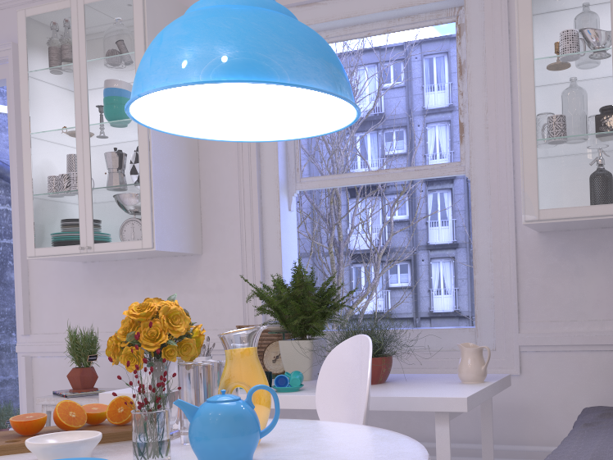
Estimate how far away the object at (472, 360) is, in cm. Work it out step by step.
Edge pixels: (473, 343), (473, 383)
True size ~ 15.4 cm
Size in pixels = 383 - 343 = 40 px
Focal length ~ 730 px
Distance = focal length * true size / size in pixels = 730 * 15.4 / 40 = 281.1 cm
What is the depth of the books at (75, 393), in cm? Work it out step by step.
Edge pixels: (53, 394), (100, 391)
True size ~ 23.8 cm
Size in pixels = sqrt((100 - 53)**2 + (394 - 391)**2) = 47 px
Distance = focal length * true size / size in pixels = 730 * 23.8 / 47 = 369.7 cm
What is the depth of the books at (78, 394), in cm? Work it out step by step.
Edge pixels: (52, 393), (99, 392)
True size ~ 23.5 cm
Size in pixels = sqrt((99 - 52)**2 + (393 - 392)**2) = 47 px
Distance = focal length * true size / size in pixels = 730 * 23.5 / 47 = 365.0 cm
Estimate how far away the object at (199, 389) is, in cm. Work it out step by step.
Edge pixels: (184, 361), (187, 443)
True size ~ 19.0 cm
Size in pixels = sqrt((187 - 184)**2 + (443 - 361)**2) = 82 px
Distance = focal length * true size / size in pixels = 730 * 19.0 / 82 = 169.1 cm
